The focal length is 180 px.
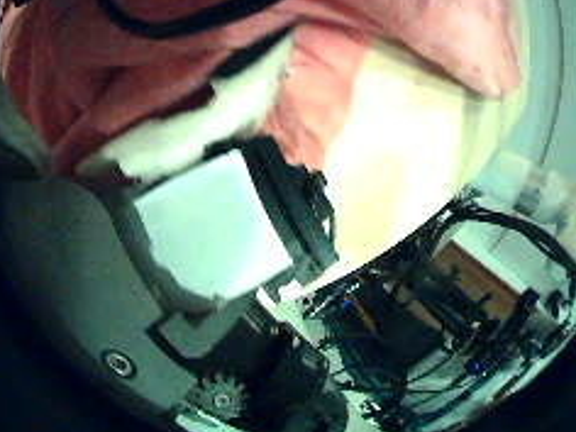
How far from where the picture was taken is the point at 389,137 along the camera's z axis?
3.24 inches

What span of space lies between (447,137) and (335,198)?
0.106 m

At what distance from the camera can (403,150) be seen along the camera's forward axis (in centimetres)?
9.2

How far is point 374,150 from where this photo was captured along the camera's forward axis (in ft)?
0.278

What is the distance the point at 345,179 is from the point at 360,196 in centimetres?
1.9

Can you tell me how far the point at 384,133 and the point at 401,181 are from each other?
4.6 cm

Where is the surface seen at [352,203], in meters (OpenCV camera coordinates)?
(0.037, -0.005, 0.106)

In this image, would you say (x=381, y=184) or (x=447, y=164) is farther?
(x=447, y=164)

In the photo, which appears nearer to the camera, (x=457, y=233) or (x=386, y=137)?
(x=386, y=137)

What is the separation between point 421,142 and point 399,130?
28mm

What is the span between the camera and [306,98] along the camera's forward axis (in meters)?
0.058

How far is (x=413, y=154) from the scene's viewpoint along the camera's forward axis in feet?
0.324

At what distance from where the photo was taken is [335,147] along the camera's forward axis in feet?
0.250

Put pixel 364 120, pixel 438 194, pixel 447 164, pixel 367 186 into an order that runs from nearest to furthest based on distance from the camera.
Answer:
pixel 364 120, pixel 367 186, pixel 447 164, pixel 438 194

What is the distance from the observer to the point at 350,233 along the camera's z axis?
0.125 m

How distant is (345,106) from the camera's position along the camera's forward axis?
64mm

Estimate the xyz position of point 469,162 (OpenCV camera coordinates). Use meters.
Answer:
(0.206, -0.035, 0.149)

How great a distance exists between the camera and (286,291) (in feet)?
0.503

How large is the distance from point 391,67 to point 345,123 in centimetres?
3.6

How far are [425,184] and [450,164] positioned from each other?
3.9 centimetres

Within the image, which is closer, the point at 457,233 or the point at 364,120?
the point at 364,120

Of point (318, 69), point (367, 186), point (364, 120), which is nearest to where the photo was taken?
point (318, 69)

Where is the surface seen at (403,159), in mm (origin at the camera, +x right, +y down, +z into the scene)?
(71, -29, 98)
